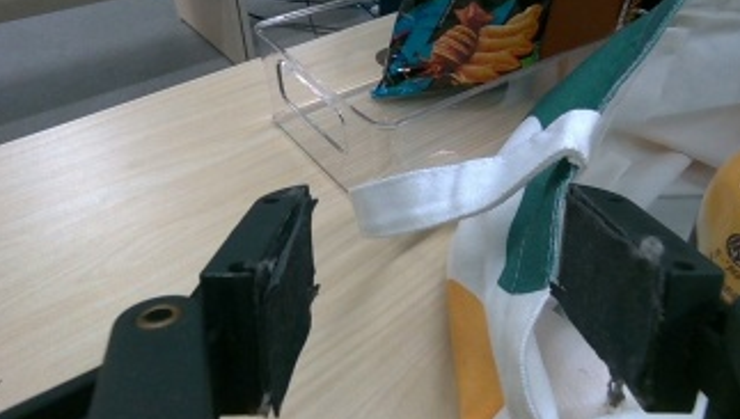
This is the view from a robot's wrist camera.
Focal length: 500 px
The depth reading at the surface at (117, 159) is 14.2 inches.
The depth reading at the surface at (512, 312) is 6.0 inches.
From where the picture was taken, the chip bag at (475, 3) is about 13.3 inches away.
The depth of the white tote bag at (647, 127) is 11.8 inches.
